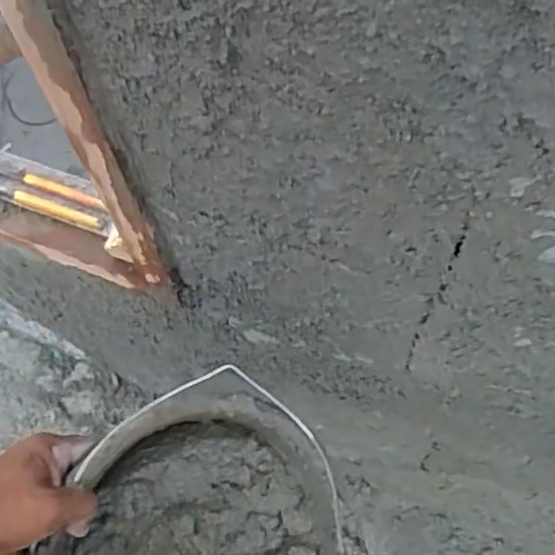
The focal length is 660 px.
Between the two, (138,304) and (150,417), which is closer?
(150,417)

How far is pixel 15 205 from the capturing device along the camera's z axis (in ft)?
2.738

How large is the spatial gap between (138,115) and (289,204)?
130mm

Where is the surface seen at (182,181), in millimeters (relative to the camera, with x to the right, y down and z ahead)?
(-78, -79, 547)

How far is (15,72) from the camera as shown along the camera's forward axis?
1.803 meters

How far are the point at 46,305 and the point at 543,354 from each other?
85.7cm

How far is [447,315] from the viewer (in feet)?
1.807

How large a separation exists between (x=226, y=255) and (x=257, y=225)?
0.285ft

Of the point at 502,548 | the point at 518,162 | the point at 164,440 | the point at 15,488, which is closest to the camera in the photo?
the point at 518,162

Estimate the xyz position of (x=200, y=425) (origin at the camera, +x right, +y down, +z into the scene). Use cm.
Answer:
(-6.7, 13.0, 57.5)

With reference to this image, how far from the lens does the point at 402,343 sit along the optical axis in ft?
2.108

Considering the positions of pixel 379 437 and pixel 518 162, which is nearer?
pixel 518 162

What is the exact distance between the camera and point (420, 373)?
27.48 inches

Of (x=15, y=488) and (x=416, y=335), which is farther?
(x=416, y=335)

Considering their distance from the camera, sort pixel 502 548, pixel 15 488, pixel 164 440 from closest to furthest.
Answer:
pixel 15 488 → pixel 164 440 → pixel 502 548

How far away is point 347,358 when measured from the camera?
0.750 m

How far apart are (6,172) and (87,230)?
147mm

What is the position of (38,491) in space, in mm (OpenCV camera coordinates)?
(-165, 147, 448)

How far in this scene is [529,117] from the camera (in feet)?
1.074

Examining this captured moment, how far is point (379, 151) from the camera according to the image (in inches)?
16.00

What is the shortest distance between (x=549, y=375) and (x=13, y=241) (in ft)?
2.148

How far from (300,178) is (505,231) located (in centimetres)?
14.3

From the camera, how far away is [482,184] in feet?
1.273
